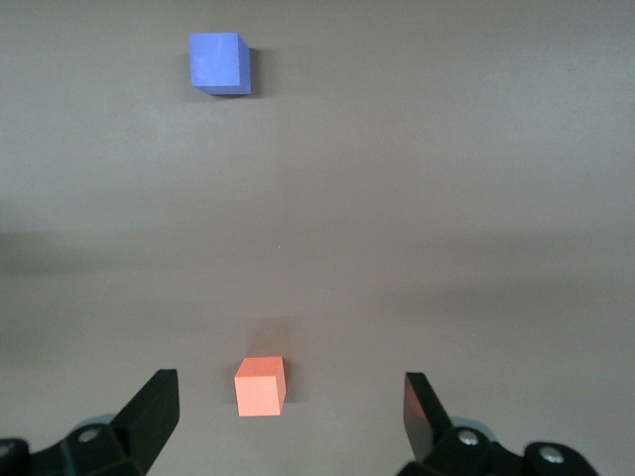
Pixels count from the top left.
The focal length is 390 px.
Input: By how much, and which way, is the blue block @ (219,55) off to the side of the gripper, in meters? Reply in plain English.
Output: Relative to the jaws, the side-to-side position of the blue block @ (219,55) is 0.106 m left.
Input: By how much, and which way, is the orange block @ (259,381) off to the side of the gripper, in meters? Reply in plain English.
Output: Relative to the jaws, the side-to-side position of the orange block @ (259,381) is 0.072 m left.
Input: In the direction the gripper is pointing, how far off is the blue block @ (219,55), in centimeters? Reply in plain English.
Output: Moving straight along its axis, the tool tip reaches the level of the blue block @ (219,55) after 32.5 cm.
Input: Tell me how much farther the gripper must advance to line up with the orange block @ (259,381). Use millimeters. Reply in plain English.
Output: Along the tool axis, the orange block @ (259,381) sits beyond the tool tip by 363 mm.
